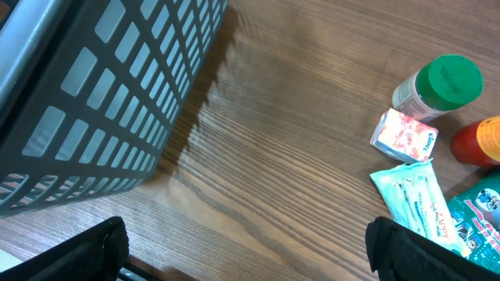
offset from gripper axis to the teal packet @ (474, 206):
296 millimeters right, 151 millimeters down
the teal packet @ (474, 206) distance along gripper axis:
190 millimeters
